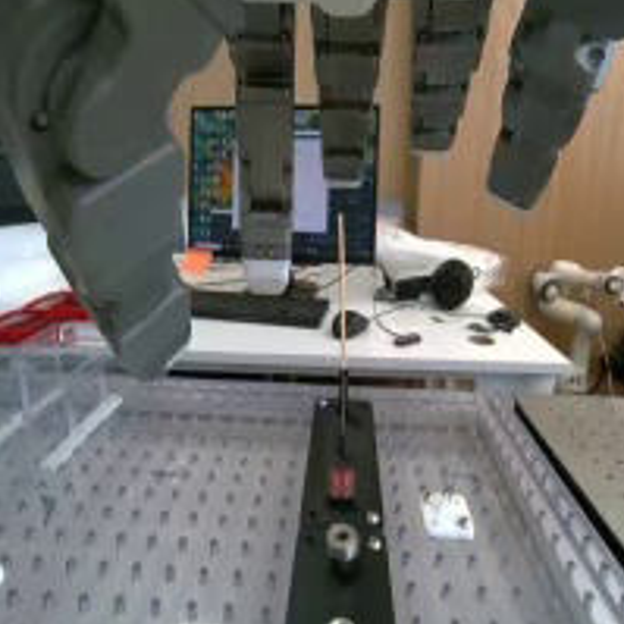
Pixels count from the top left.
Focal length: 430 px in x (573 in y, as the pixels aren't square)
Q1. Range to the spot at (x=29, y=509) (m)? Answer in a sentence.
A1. The camera sees the spot at (x=29, y=509) at a depth of 0.372 m.

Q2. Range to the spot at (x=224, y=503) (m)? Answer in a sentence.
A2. The camera sees the spot at (x=224, y=503) at a depth of 0.377 m.

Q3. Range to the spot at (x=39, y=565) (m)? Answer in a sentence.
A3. The camera sees the spot at (x=39, y=565) at a depth of 0.320 m.

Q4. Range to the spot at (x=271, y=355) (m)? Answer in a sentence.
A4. The camera sees the spot at (x=271, y=355) at a depth of 0.882 m.

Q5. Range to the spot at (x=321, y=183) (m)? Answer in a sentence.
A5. The camera sees the spot at (x=321, y=183) at a depth of 1.192 m.

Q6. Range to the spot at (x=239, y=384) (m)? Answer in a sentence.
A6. The camera sees the spot at (x=239, y=384) at a depth of 0.584 m.

